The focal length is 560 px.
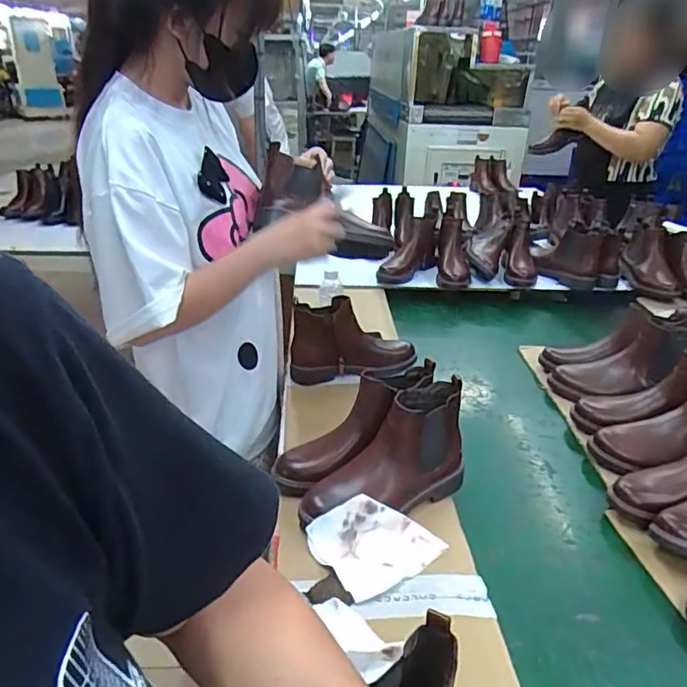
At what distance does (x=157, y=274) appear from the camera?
30.95 inches

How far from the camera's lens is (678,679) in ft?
1.993

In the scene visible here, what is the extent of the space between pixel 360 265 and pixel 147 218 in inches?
32.98

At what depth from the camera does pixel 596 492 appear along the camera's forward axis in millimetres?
865

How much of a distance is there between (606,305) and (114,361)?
60.26 inches

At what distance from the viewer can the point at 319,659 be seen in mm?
352

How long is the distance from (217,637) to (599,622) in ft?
1.678

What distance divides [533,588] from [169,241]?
2.264 ft

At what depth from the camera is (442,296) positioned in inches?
59.73

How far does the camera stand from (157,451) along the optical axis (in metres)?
0.285

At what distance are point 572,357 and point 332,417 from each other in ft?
1.673

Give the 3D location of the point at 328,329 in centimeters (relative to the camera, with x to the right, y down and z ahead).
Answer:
(-2.8, -2.7, 104.8)

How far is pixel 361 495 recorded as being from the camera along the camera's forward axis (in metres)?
0.718

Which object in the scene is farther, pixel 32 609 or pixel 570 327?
pixel 570 327

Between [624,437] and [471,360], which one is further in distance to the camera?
[471,360]

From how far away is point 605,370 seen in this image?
1.075 metres

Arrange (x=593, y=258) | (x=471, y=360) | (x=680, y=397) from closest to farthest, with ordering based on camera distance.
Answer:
(x=680, y=397) < (x=471, y=360) < (x=593, y=258)

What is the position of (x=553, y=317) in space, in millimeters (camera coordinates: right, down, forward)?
(546, -67, 1462)

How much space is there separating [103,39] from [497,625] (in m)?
0.958

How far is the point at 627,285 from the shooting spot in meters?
1.558

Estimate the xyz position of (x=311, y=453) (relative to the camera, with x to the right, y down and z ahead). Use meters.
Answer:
(-0.046, 0.158, 0.803)

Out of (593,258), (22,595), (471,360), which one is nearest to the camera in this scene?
(22,595)

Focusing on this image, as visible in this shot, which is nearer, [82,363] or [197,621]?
[82,363]
